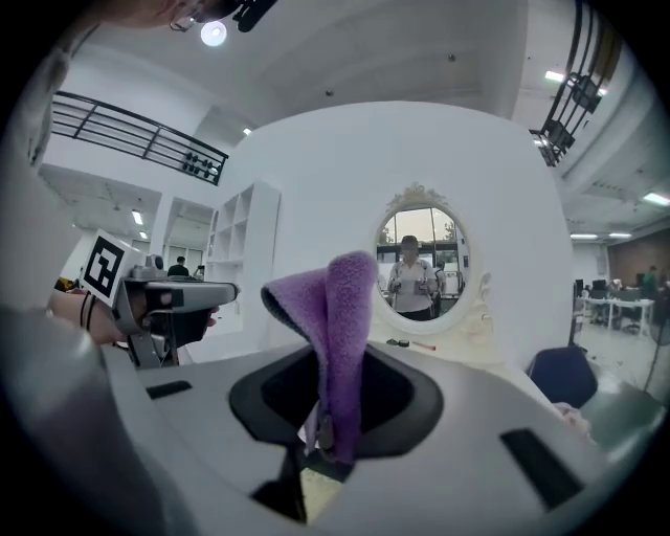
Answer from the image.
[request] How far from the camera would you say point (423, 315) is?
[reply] about 653 millimetres
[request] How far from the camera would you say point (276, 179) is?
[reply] about 1349 millimetres
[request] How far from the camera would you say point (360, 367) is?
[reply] about 86 millimetres
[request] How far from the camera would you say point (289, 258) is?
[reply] about 1106 millimetres
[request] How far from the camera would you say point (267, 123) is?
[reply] about 3109 millimetres
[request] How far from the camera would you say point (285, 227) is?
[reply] about 1179 millimetres
